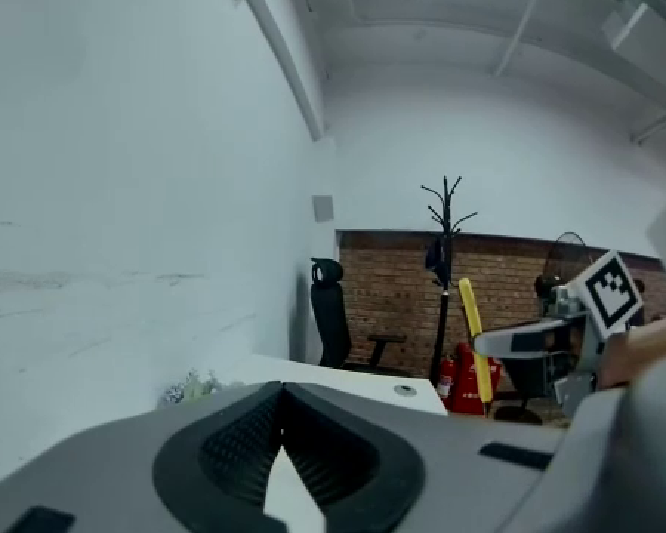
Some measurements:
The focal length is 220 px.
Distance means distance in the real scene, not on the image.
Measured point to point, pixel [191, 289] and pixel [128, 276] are 17.1 centimetres apart.
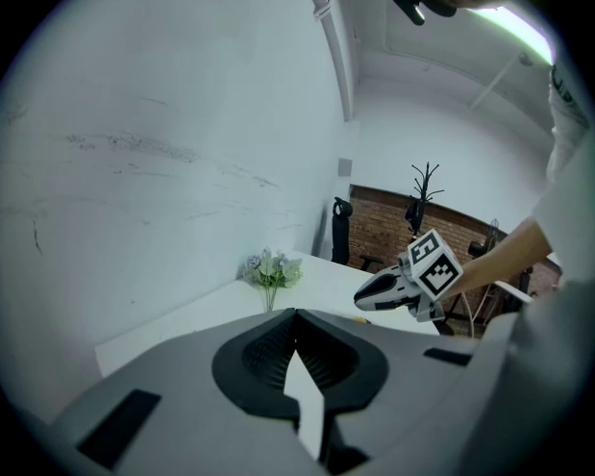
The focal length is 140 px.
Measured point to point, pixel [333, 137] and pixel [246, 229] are 114.6 centimetres apart.
